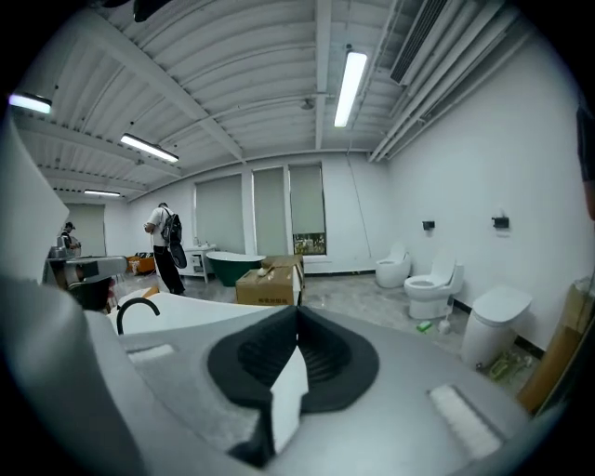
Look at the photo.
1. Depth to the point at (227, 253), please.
10.2 feet
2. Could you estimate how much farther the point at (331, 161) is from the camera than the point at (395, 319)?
5.5 feet
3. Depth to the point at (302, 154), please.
10.1 feet
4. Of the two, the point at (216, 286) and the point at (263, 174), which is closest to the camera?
the point at (216, 286)
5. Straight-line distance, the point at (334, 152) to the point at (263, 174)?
5.9 feet
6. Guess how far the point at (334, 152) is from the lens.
9.8 feet
